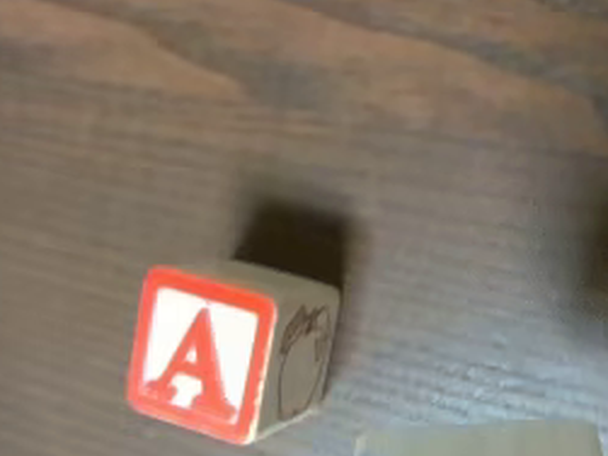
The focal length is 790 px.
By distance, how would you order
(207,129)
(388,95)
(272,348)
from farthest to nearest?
(207,129) → (388,95) → (272,348)

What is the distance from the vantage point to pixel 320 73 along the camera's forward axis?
180mm

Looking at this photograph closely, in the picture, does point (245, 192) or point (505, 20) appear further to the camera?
point (245, 192)

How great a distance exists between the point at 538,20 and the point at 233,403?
9.8cm

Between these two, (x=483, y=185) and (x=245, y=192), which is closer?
(x=483, y=185)

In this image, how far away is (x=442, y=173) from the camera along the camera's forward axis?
0.167m

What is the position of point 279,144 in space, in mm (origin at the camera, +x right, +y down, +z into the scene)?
(-4, -19, 184)

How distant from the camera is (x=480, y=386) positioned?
16.2 centimetres

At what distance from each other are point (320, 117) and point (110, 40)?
0.059 m

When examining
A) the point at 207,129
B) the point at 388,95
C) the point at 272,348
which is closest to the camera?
the point at 272,348

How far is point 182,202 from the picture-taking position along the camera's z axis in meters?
0.196

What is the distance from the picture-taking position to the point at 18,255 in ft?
0.716

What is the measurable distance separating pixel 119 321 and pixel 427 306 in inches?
3.14

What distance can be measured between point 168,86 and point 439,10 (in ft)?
0.223

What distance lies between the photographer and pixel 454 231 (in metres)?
0.165

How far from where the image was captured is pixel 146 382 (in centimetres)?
16.4

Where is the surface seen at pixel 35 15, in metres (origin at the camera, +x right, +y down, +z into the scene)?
(-0.065, -0.052, 0.216)

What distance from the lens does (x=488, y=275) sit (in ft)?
0.531

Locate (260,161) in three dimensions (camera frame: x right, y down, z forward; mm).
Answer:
(-9, -15, 187)

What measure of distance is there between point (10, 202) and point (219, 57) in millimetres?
70

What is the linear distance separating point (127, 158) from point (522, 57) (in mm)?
98

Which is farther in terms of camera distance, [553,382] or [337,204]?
[337,204]

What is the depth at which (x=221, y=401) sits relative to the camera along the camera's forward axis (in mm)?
156
